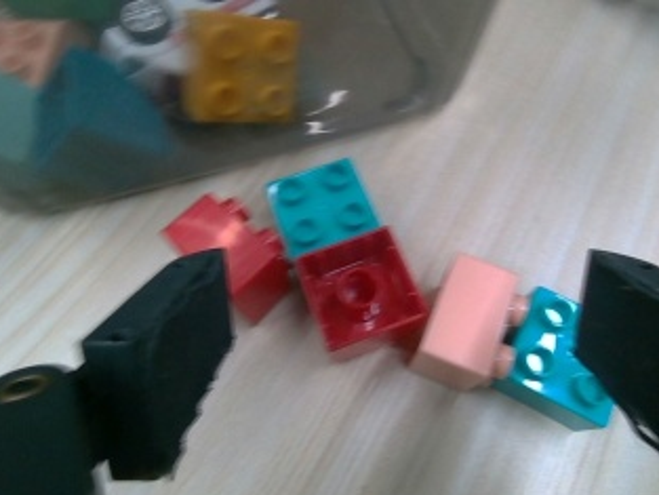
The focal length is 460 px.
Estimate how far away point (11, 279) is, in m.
0.163
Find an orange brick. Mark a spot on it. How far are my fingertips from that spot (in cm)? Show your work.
Where the fingertips would meet: pixel (402, 283), depth ≈ 11.4 cm
Orange brick: pixel (245, 47), depth ≈ 13.4 cm
Forward = object depth - fingertip depth = 13.4 - 11.4 = 2.0 cm
Right of the fingertips ≈ -4.5 cm
Down from the fingertips ≈ -6.8 cm
Straight-line distance = √(forward² + right² + down²) = √(2.0² + (-4.5)² + (-6.8)²) = 8.4 cm
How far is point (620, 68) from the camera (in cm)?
20.7
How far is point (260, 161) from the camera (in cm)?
18.4
